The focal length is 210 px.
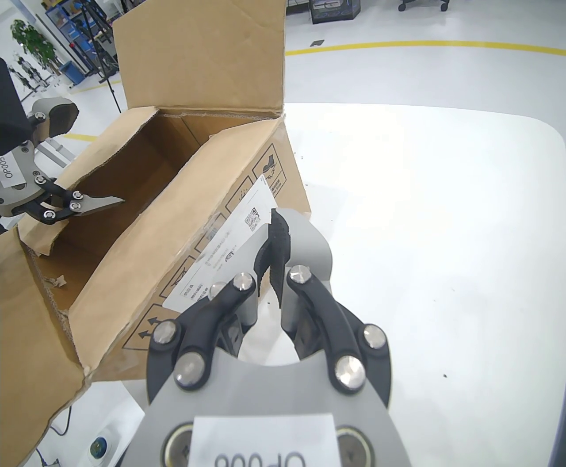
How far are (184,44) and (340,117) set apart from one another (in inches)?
11.16

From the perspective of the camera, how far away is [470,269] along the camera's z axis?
21.4 cm

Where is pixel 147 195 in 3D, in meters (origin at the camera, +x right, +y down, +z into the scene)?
(-0.216, -0.051, 0.359)

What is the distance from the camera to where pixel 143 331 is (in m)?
0.140

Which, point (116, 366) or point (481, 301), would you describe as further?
point (481, 301)

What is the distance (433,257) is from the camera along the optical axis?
23.2cm

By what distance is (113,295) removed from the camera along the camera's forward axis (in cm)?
15.1

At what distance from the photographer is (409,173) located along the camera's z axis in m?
0.293

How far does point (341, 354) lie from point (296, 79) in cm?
211.3

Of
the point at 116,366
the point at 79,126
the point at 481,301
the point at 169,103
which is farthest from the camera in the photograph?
the point at 79,126

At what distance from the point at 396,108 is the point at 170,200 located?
1.303ft

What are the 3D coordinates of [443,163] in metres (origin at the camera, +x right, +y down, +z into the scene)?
(0.236, -0.086, 0.283)

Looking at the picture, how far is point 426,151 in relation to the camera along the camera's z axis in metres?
0.302

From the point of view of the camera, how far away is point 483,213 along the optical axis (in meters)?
0.235

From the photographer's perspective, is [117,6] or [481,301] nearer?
[481,301]

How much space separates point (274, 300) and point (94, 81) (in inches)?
234.57

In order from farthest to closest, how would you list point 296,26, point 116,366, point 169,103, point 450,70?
1. point 296,26
2. point 450,70
3. point 169,103
4. point 116,366

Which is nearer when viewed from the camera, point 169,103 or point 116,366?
point 116,366

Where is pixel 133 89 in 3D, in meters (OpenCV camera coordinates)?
(-0.206, -0.199, 0.300)

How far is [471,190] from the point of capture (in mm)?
253

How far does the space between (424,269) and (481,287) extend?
55mm

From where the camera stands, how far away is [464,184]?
260mm

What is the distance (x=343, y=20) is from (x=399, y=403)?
3.057 m
